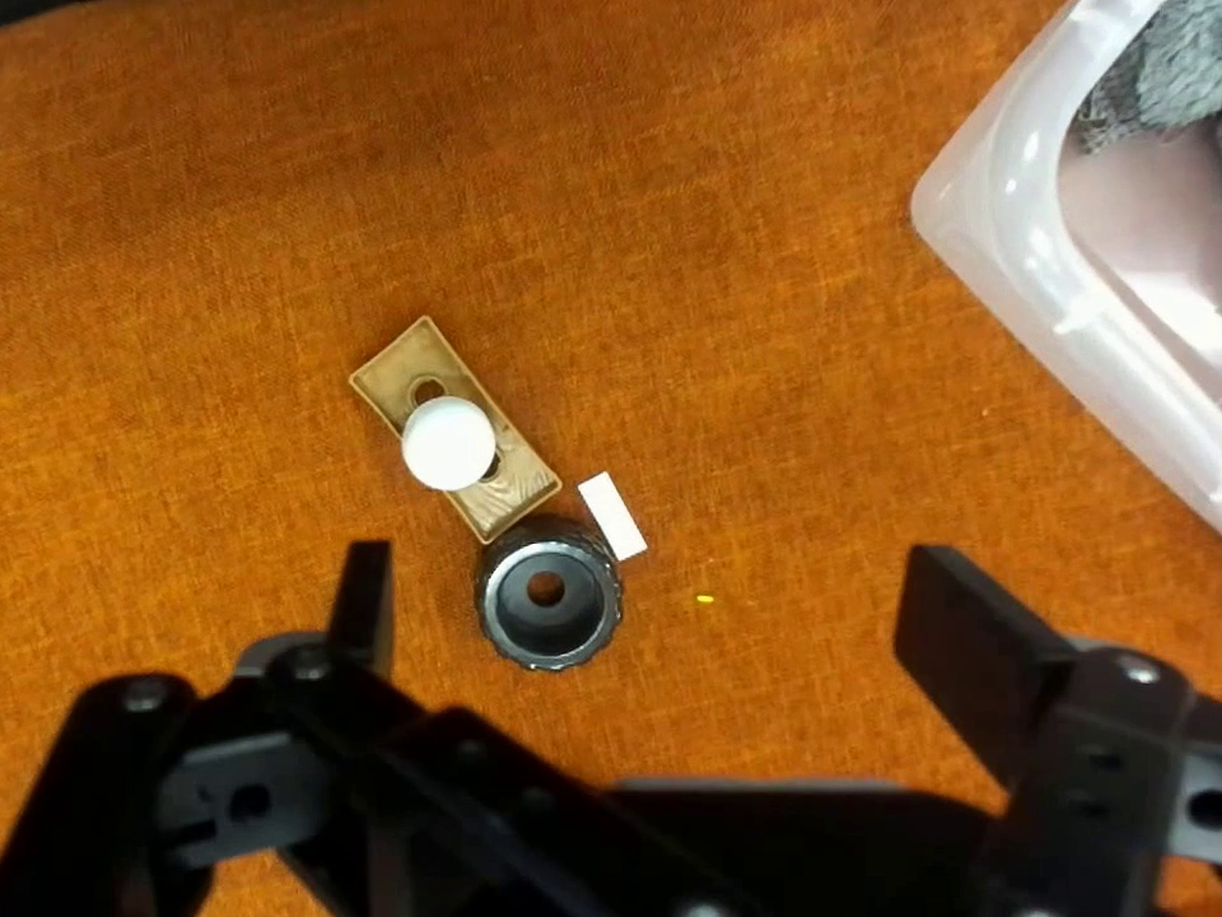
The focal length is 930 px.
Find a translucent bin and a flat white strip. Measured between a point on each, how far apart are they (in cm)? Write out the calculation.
Translucent bin: at (1102, 331), depth ≈ 24.7 cm
Flat white strip: at (611, 516), depth ≈ 39.6 cm
Difference in the image plane ≈ 12.3 cm
Depth difference = 39.6 - 24.7 = 14.9 cm
Distance = sqrt(difference in the image plane^2 + depth difference^2) = sqrt(12.3^2 + 14.9^2) = 19.3 cm
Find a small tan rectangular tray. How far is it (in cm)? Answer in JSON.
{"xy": [509, 489], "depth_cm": 38.8}
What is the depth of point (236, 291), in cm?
37.8
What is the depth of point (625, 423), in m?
0.39
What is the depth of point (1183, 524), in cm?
39.5
